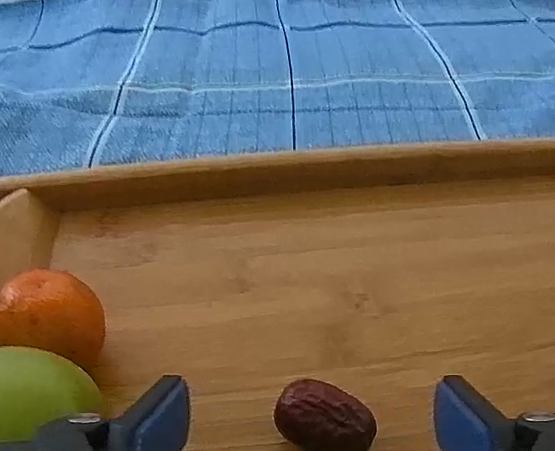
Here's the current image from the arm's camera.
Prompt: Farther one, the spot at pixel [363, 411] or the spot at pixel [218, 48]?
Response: spot at pixel [218, 48]

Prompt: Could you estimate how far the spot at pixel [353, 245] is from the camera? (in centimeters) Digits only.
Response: 27.2

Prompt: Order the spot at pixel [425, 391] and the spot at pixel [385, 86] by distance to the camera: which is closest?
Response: spot at pixel [425, 391]

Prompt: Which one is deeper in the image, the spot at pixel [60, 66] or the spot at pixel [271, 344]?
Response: spot at pixel [60, 66]

